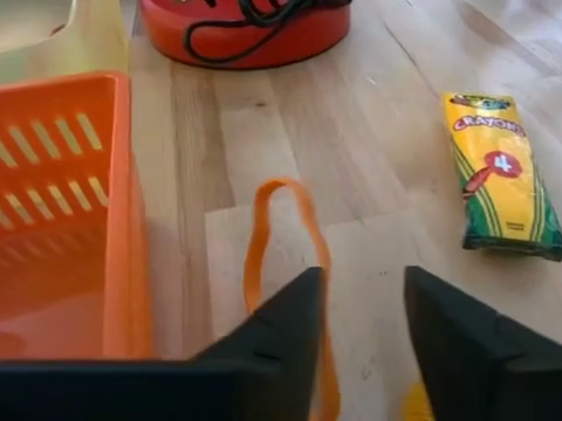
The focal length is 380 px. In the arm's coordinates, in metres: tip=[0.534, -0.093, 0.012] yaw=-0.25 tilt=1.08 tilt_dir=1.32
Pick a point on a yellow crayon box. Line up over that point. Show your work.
Yellow crayon box: pixel (513, 223)
Where the gripper would land: (360, 320)
Error right in the picture ≈ 0.054 m
Error up in the picture ≈ 0.027 m
Picture right, in the arm's axes = (cos(yaw), sin(yaw)) = (cos(-0.25), sin(-0.25)) = (0.969, -0.247)
Picture up, in the arm's axes = (-sin(yaw), cos(yaw)) = (0.247, 0.969)
Move = error right * picture right + error up * picture up = 0.054 * (0.969, -0.247) + 0.027 * (0.247, 0.969) = (0.059, 0.013) m
Goal = tip + move = (0.534, -0.093) + (0.059, 0.013) = (0.593, -0.080) m
Length of the move = sqrt(0.059^2 + 0.013^2) = 0.060 m
Lined up before the move (within 0.02 m)? 0.060 >= 0.02, so no
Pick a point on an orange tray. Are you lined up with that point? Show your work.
Orange tray: pixel (50, 281)
Where the gripper would land: (360, 320)
Error right in the picture ≈ -0.112 m
Error up in the picture ≈ 0.014 m
Picture right, in the arm's axes = (cos(yaw), sin(yaw)) = (cos(-0.25), sin(-0.25)) = (0.969, -0.247)
Picture up, in the arm's axes = (-sin(yaw), cos(yaw)) = (0.247, 0.969)
Move = error right * picture right + error up * picture up = -0.112 * (0.969, -0.247) + 0.014 * (0.247, 0.969) = (-0.105, 0.041) m
Goal = tip + move = (0.534, -0.093) + (-0.105, 0.041) = (0.429, -0.052) m
Length of the move = sqrt((-0.105)^2 + 0.041^2) = 0.113 m
Lined up (within 0.02 m)? 0.113 >= 0.02, so no
